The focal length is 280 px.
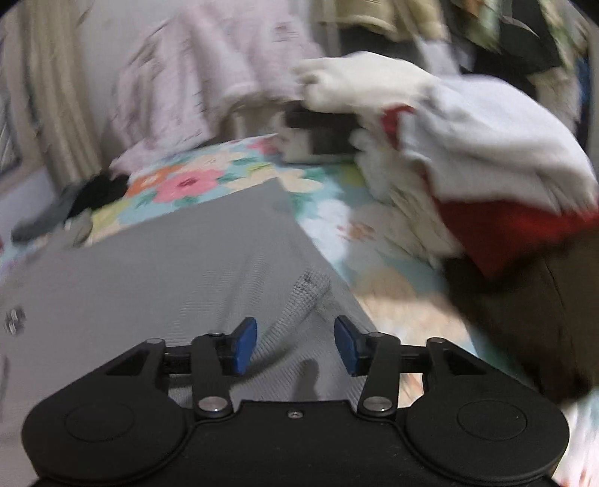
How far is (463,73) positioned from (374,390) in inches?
54.70

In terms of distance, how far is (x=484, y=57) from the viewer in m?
0.790

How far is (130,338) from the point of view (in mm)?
222

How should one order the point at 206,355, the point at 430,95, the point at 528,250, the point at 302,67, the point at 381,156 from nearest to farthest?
the point at 206,355, the point at 528,250, the point at 430,95, the point at 381,156, the point at 302,67

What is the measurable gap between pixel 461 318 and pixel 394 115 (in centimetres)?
24.2

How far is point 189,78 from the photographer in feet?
2.451

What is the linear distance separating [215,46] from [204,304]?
2.798ft

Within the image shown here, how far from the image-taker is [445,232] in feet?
0.760

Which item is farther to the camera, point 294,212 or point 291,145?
point 291,145

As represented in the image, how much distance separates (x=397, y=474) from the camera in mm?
37

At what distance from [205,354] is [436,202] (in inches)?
8.87

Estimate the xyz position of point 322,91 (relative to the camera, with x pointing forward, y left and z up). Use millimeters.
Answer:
(415, -49, 290)

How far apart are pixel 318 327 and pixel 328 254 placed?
0.104 m

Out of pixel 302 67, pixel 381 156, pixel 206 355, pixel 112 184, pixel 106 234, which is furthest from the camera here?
pixel 112 184

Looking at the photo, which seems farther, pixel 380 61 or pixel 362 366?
pixel 380 61

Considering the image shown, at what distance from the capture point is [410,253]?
276mm

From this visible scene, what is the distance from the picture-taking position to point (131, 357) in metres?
0.074

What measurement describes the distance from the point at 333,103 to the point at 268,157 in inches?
8.52

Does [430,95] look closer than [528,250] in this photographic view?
No

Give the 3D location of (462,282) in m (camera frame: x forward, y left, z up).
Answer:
(0.216, -0.149, -0.019)

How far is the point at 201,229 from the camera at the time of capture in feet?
1.179

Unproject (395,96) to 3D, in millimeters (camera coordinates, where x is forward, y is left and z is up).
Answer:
(355, -155, 251)

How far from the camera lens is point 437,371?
0.067m
